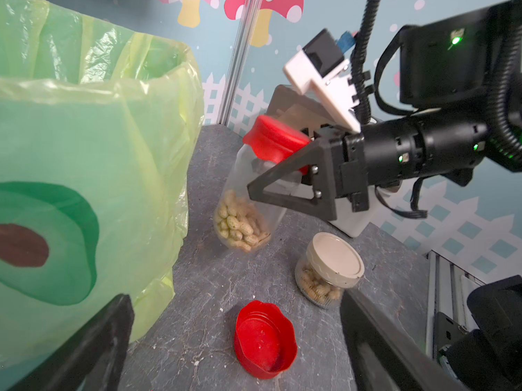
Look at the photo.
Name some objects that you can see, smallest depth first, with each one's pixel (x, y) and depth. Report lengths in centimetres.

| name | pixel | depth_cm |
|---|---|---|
| red plastic lid | [266, 346] | 27.7 |
| beige plastic container | [329, 266] | 32.2 |

